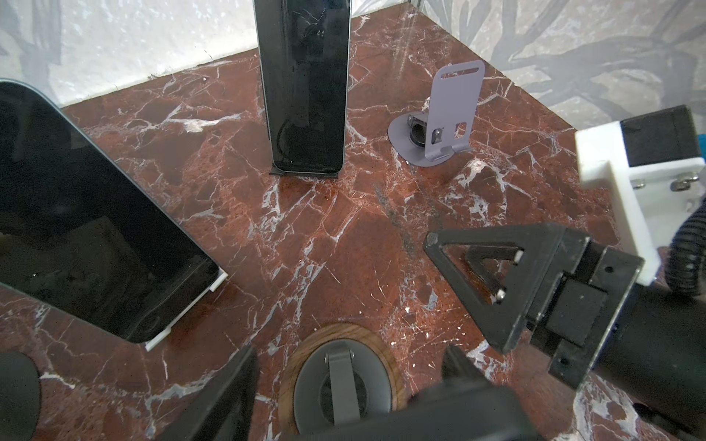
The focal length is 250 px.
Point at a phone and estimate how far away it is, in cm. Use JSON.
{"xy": [302, 28], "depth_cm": 18.7}
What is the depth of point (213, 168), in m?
0.272
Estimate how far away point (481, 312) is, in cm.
13.7
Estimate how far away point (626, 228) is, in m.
0.133
